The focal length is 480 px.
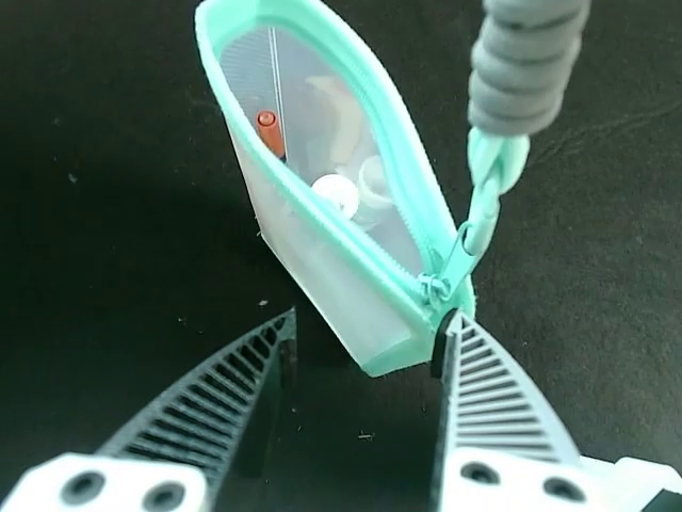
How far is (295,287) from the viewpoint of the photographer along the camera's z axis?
0.324 meters

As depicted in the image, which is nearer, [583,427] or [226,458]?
[226,458]

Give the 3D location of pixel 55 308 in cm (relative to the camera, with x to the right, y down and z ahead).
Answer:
(-17.1, 3.7, 30.4)

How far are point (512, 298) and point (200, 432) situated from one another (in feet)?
0.966

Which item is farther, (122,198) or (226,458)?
(122,198)

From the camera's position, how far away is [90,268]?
12.24 inches

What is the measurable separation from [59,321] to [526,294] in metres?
0.310

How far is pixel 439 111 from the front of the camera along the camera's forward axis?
14.31 inches

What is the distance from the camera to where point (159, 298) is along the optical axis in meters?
0.312

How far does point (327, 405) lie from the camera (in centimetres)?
31.3

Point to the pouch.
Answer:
(320, 288)

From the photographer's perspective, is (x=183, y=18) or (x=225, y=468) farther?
(x=183, y=18)

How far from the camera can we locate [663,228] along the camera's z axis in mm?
367

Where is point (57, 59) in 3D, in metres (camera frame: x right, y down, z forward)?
(-0.188, -0.130, 0.335)

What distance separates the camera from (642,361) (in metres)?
0.346

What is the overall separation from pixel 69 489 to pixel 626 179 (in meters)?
0.410

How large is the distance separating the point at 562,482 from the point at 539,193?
0.320 m

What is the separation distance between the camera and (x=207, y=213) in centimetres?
32.6
